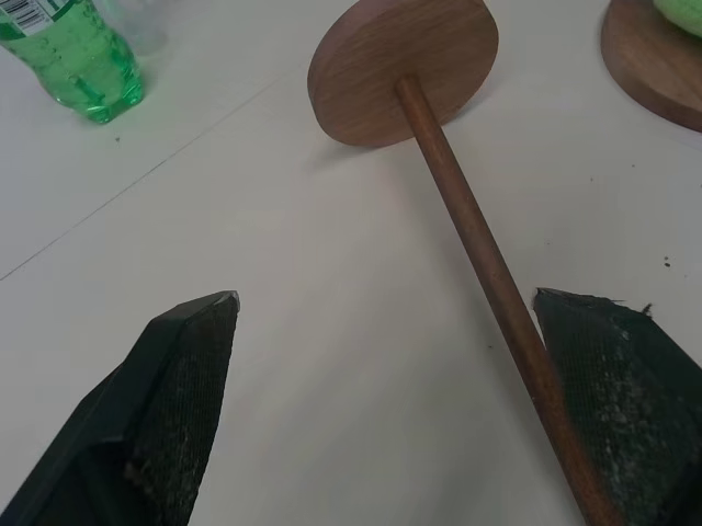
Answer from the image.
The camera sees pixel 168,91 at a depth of 11.9 in.
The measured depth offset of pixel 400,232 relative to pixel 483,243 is 1.8 in.
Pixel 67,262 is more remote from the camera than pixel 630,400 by 7.3 in.
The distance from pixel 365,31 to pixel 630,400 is 6.2 in.
